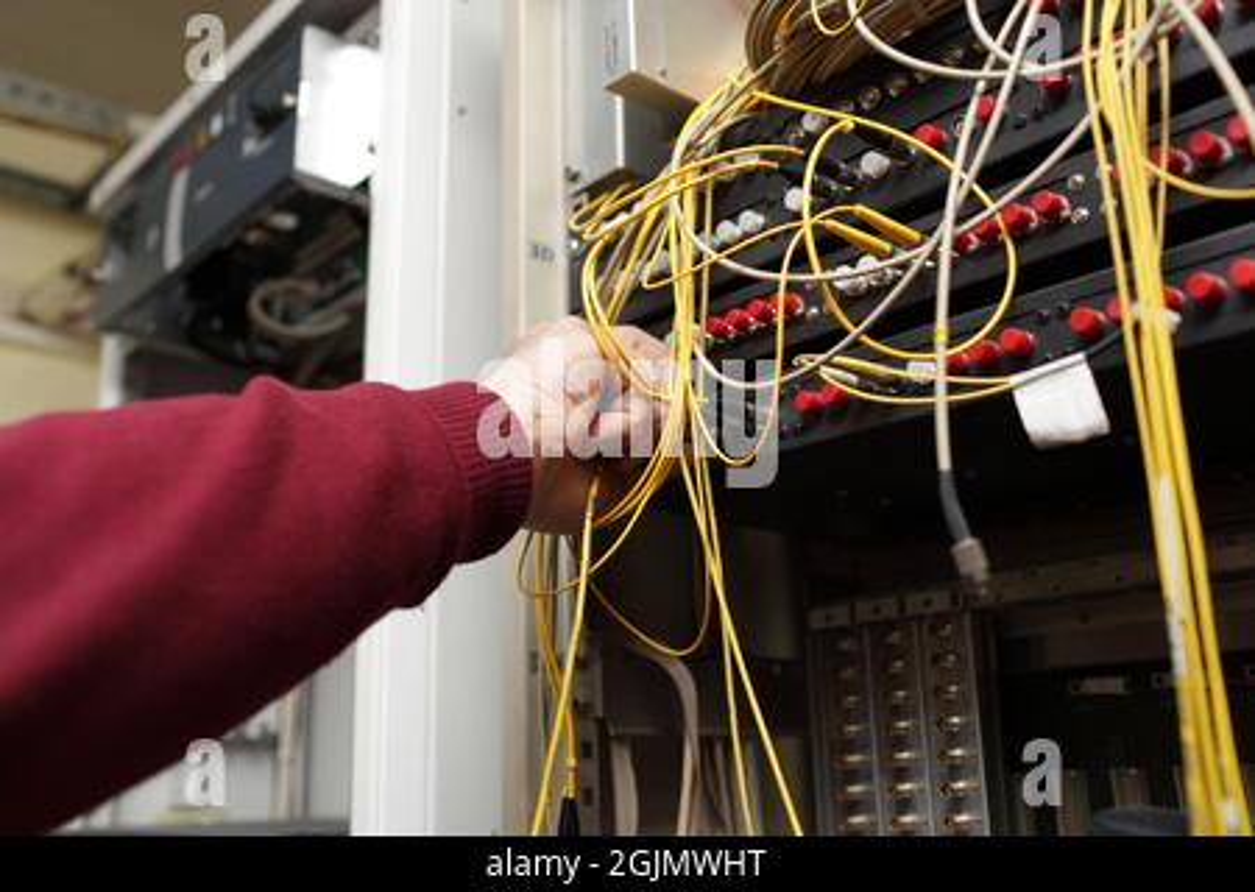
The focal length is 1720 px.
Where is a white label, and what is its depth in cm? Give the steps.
Pixel: (1061, 405)
Edges: (1022, 374), (1103, 436)
Size in the image = sqrt((1103 - 1022)^2 + (436 - 374)^2) = 102 px
Actual size ≈ 4.6 cm
Depth = focal length * actual size / size in the image = 1720 * 4.6 / 102 = 77.6 cm
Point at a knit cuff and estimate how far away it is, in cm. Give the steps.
Pixel: (483, 464)
Edges: (464, 383), (500, 547)
Size in the image = sqrt((500 - 464)^2 + (547 - 383)^2) = 168 px
Actual size ≈ 8.3 cm
Depth = focal length * actual size / size in the image = 1720 * 8.3 / 168 = 85.0 cm
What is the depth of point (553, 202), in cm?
113.0
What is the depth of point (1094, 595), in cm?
107.1
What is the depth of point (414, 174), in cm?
111.1
